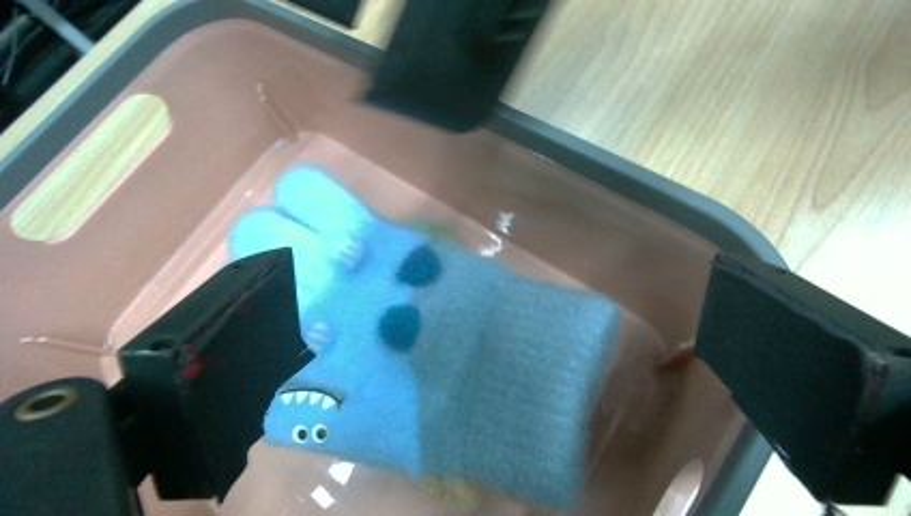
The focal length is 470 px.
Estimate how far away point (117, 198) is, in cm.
22.1
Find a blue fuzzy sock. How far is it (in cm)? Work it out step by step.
Pixel: (447, 385)
Endpoints: (380, 465), (435, 242)
Size in the image = √((435 - 380)² + (465 - 242)²) = 230 px
Real size ≈ 6.9 cm
Distance = focal length · real size / size in the image = 470 · 6.9 / 230 = 14.1 cm
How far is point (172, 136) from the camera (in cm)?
22.8
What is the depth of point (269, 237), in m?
0.159
